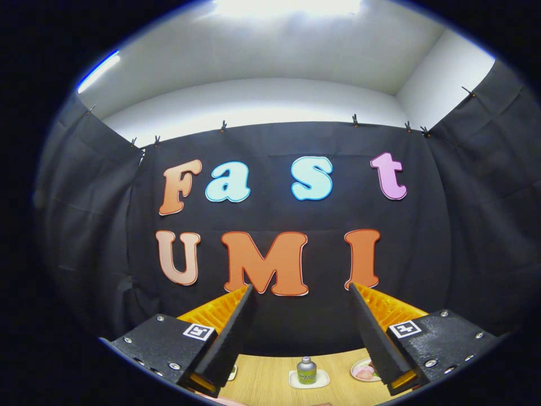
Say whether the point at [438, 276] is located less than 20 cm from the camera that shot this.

no

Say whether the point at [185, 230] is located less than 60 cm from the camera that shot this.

no

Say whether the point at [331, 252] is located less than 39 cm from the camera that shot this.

no

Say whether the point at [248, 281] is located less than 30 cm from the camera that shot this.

no

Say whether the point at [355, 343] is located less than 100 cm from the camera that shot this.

yes

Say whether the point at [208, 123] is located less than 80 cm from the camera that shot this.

no

